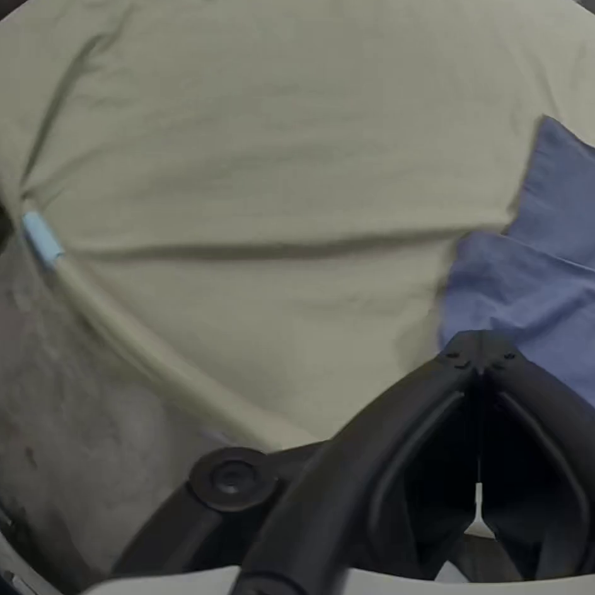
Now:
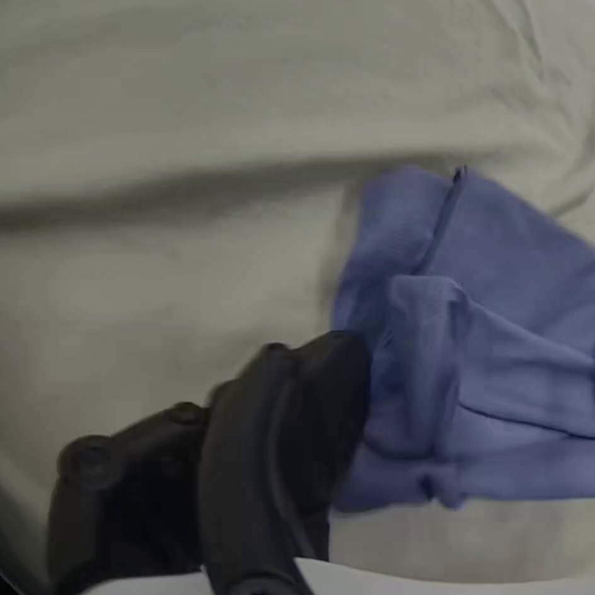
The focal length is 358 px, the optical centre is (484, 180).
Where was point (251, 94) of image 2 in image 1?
[392, 193]
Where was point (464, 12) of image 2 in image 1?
[513, 123]
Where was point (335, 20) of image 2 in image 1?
[431, 143]
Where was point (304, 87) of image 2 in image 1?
[420, 188]
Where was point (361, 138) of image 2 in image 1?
[455, 216]
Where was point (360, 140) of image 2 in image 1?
[455, 217]
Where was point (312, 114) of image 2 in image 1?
[427, 203]
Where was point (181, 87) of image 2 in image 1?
[353, 189]
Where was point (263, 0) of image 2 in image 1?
[386, 134]
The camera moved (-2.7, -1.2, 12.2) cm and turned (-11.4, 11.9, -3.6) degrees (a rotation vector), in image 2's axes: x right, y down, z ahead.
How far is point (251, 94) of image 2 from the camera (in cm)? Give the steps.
Same point in image 1: (392, 193)
Lens distortion: too large to triangulate
Depth ≈ 12.9 cm
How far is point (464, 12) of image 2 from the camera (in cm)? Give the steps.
Same point in image 1: (513, 123)
Lens distortion: too large to triangulate
Depth ≈ 26.8 cm
